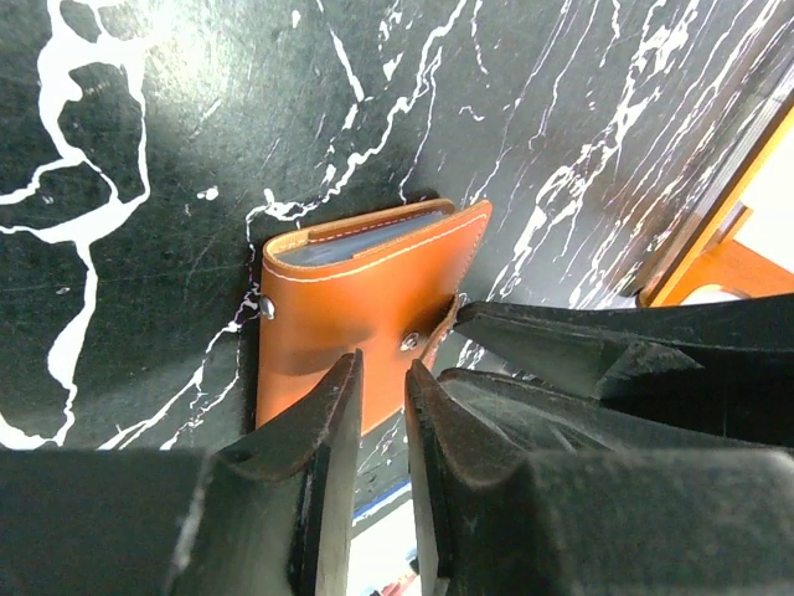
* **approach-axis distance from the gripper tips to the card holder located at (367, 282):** 0.007 meters
